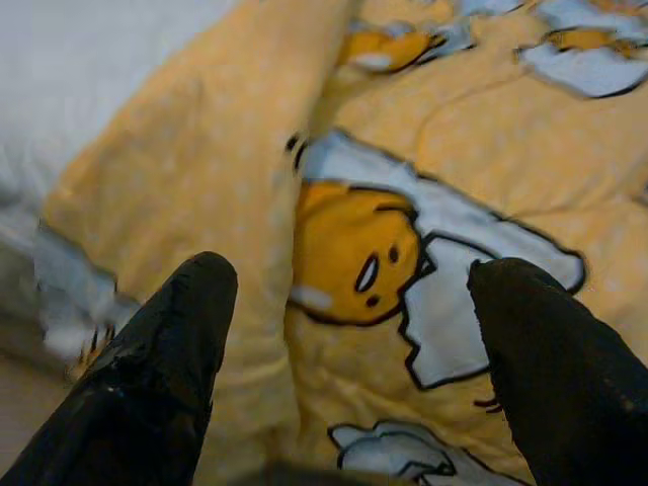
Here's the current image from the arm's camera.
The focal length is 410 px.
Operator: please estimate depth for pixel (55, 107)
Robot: 0.375 m
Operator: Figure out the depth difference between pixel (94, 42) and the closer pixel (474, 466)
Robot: 0.078 m
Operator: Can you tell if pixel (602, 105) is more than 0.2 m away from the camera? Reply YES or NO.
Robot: YES
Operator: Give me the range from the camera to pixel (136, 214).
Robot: 0.324 m
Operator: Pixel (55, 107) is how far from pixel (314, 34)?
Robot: 0.246 m
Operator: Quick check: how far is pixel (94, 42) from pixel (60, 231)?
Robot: 0.223 m
